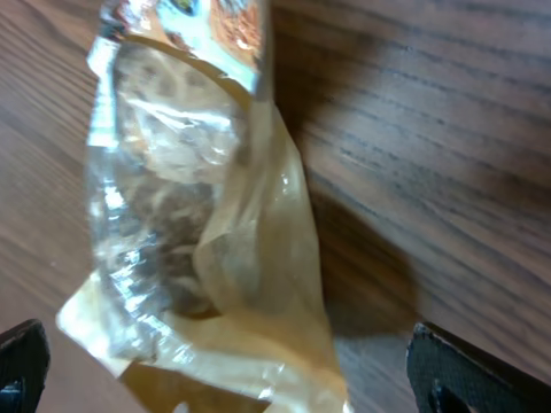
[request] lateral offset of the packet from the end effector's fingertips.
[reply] left by 10mm
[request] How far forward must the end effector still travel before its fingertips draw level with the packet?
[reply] 22mm
